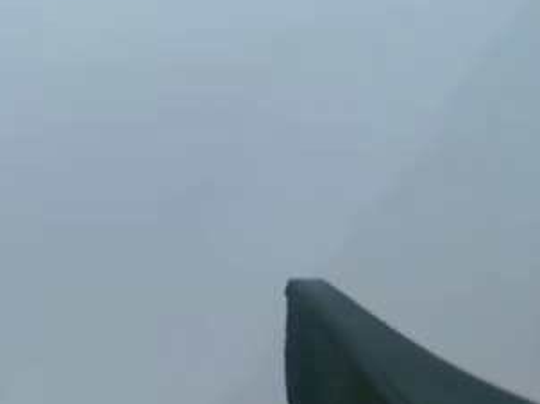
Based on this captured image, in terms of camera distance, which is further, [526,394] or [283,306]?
[526,394]

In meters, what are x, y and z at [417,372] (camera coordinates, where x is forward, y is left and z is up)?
(0.084, -0.017, -0.020)

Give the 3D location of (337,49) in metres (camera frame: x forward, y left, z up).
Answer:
(0.394, -0.036, 0.086)

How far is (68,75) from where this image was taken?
0.321 metres

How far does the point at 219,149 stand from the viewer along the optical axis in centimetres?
37.7

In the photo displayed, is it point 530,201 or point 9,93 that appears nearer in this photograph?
point 9,93

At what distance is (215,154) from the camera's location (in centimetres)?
37.6

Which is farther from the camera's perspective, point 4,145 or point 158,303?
point 158,303

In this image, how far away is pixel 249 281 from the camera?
16.39 inches

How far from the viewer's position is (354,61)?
1.322 ft

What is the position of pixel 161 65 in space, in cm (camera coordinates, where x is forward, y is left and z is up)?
(34.3, 5.4, 6.9)

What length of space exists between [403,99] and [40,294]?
0.240 m

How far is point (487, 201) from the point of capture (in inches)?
19.60

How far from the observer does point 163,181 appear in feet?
1.198

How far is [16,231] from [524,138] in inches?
13.49

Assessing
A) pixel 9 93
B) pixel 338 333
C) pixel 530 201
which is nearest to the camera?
pixel 338 333

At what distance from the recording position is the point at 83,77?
324mm

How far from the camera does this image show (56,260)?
349mm

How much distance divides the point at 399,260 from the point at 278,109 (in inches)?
5.77

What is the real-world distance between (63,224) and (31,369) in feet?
0.276

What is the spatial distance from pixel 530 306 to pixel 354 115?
0.242 meters

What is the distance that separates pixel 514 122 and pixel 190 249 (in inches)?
9.47

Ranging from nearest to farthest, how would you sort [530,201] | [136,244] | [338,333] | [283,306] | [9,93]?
[338,333] < [9,93] < [136,244] < [283,306] < [530,201]
